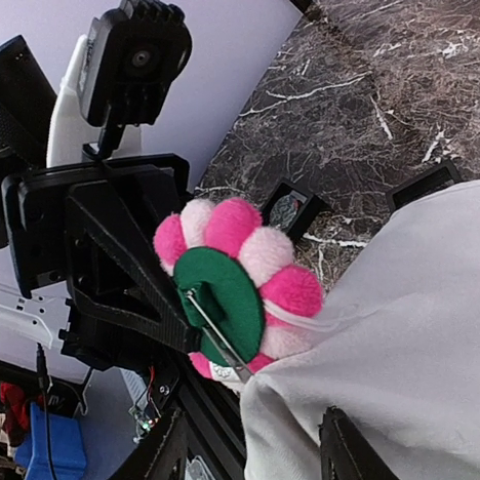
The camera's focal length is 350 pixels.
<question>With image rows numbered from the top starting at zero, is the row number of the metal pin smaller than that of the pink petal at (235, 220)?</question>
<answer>no</answer>
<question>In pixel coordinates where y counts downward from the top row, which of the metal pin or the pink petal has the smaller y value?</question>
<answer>the pink petal</answer>
